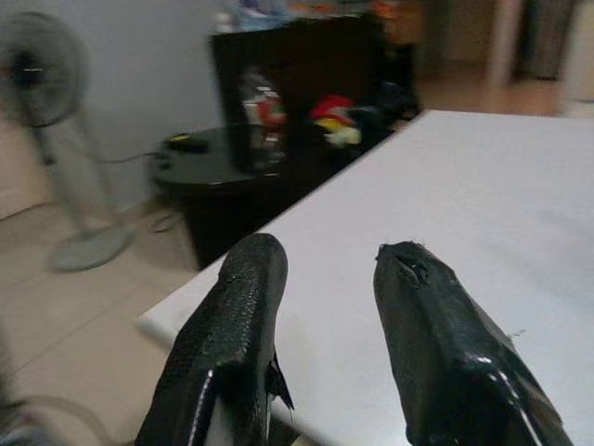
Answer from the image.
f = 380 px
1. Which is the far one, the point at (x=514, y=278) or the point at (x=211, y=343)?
point at (x=514, y=278)
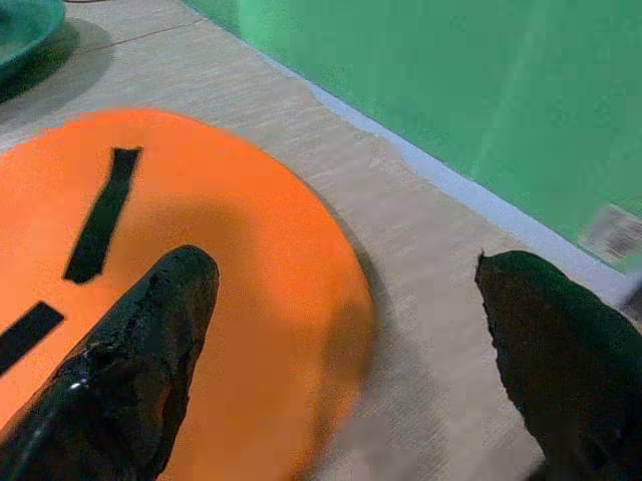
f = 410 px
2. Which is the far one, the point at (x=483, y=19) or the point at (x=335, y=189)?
point at (x=335, y=189)
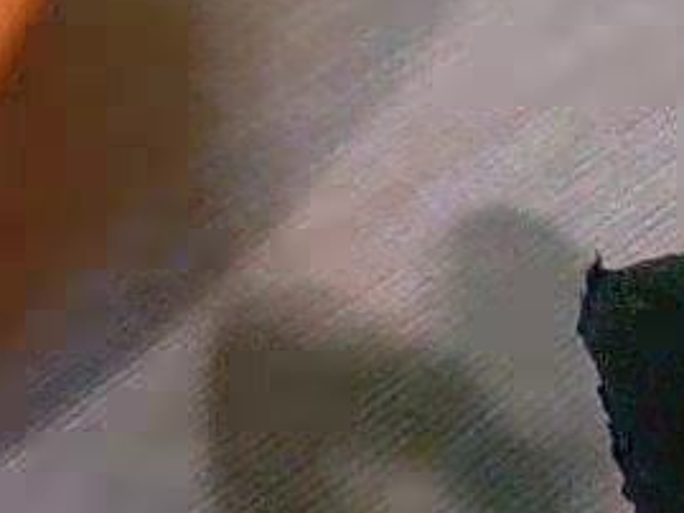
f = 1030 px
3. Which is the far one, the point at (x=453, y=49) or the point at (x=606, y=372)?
point at (x=453, y=49)
